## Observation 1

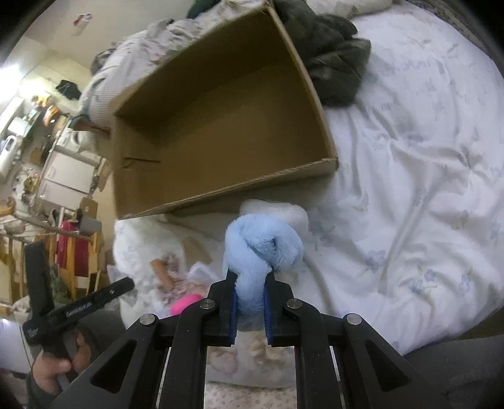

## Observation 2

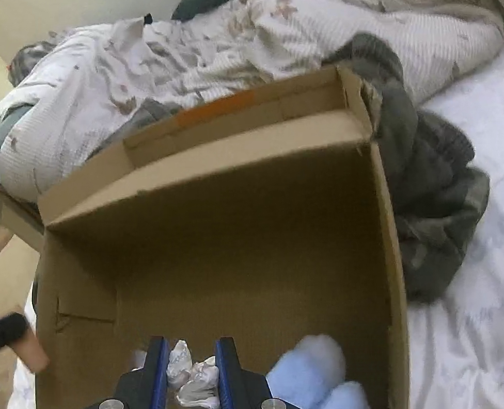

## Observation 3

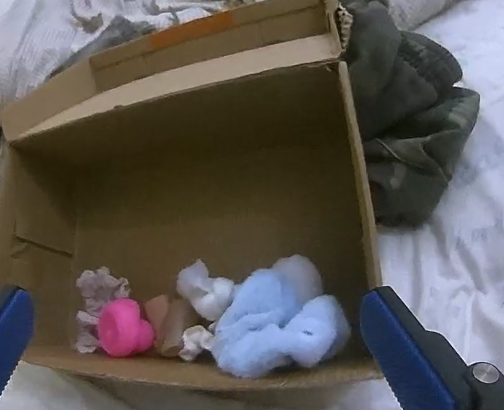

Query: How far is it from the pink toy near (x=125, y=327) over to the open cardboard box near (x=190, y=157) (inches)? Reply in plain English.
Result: Just about 6.3 inches.
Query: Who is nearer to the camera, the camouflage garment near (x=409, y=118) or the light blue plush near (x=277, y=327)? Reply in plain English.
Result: The light blue plush is nearer.
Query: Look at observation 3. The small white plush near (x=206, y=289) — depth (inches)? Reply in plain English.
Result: The small white plush near (x=206, y=289) sits about 10.9 inches away.
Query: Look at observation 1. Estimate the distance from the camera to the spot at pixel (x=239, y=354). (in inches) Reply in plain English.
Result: Roughly 7.6 inches.
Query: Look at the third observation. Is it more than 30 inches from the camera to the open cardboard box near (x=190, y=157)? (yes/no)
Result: No.
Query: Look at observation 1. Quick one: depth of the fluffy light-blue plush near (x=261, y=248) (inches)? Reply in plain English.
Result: It's about 4.5 inches away.
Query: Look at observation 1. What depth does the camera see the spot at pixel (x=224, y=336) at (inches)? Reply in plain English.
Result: It's 2.6 inches away.
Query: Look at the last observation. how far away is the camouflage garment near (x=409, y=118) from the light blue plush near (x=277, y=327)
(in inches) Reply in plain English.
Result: Roughly 7.9 inches in a straight line.
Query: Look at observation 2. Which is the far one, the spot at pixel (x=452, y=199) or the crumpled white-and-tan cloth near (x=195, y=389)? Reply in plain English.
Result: The spot at pixel (x=452, y=199) sits farther back.
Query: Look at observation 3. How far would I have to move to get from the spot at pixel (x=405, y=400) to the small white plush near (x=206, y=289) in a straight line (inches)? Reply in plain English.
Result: It comes to 8.2 inches.
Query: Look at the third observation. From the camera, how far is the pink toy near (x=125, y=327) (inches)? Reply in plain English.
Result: I'd estimate 11.0 inches.
